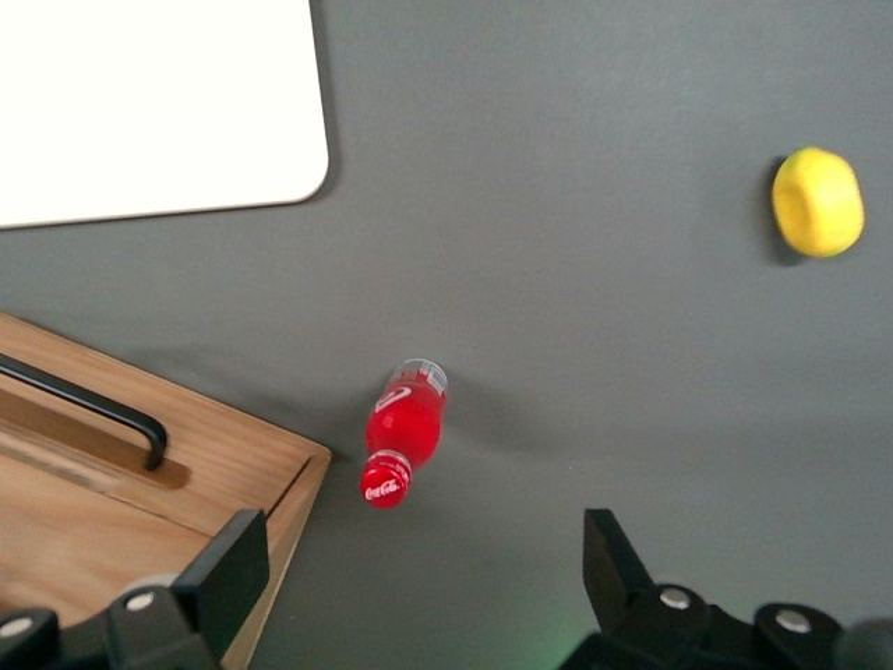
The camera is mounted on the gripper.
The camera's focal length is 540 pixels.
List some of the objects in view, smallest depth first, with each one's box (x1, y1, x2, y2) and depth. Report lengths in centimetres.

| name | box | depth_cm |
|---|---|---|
| wooden box | [0, 314, 331, 670] | 30.7 |
| red Coca-Cola bottle | [360, 359, 448, 508] | 35.6 |
| yellow lemon | [772, 147, 865, 257] | 40.4 |
| white board | [0, 0, 328, 226] | 43.7 |

